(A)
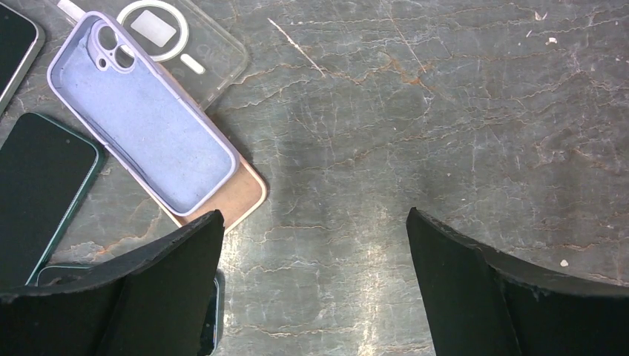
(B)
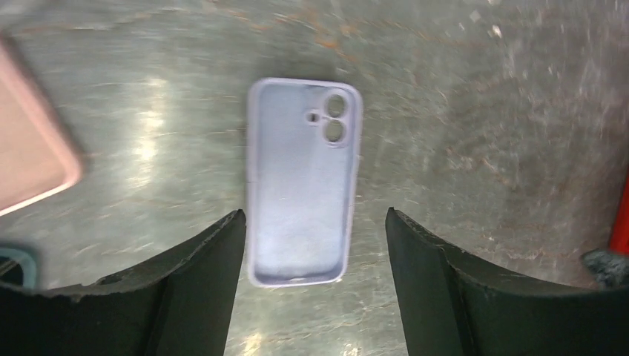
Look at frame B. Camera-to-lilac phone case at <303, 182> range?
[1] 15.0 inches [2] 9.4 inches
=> [2]
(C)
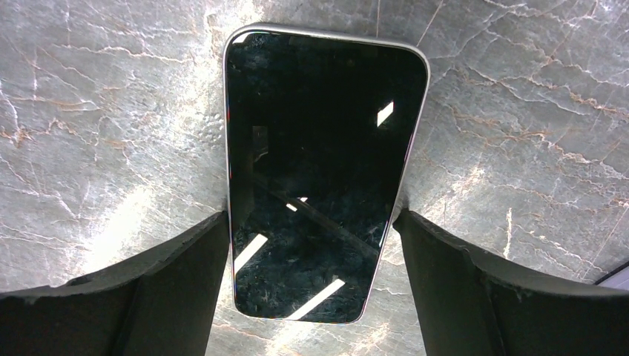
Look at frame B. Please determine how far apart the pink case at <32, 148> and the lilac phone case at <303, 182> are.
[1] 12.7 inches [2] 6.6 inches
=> [2]
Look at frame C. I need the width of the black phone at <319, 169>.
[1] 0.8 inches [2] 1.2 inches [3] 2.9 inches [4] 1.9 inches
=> [3]
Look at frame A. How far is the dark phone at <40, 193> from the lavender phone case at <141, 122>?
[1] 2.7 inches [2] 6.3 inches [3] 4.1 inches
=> [3]
